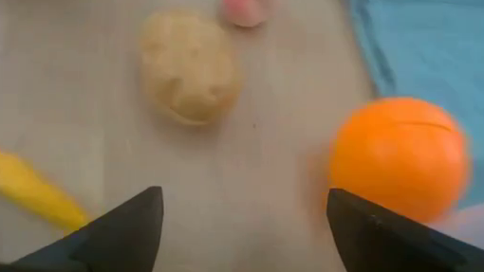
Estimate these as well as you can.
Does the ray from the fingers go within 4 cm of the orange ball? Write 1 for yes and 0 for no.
0
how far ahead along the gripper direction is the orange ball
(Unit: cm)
0.9
